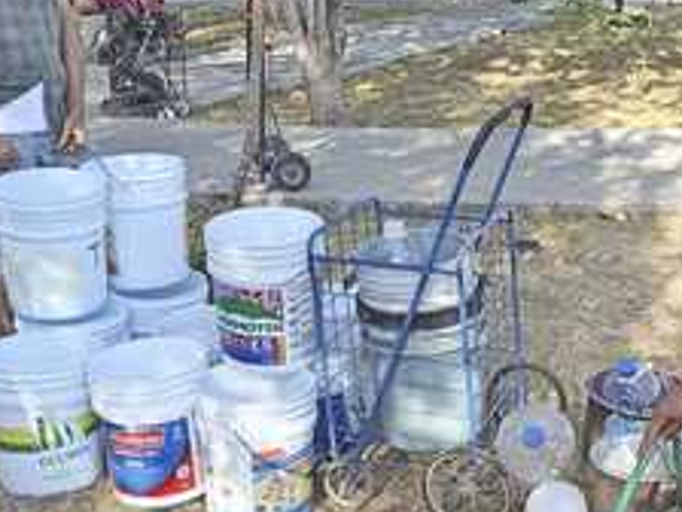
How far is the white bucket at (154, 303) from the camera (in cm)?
407.8
